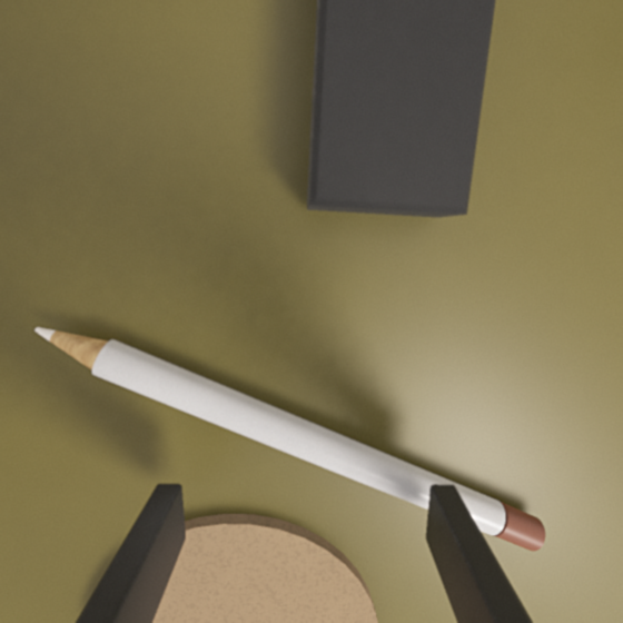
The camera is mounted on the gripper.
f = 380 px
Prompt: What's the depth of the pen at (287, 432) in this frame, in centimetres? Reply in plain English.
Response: About 9.6 cm.

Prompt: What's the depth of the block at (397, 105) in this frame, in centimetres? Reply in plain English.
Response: About 7.2 cm.

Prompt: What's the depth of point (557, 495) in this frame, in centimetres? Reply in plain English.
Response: About 11.4 cm.

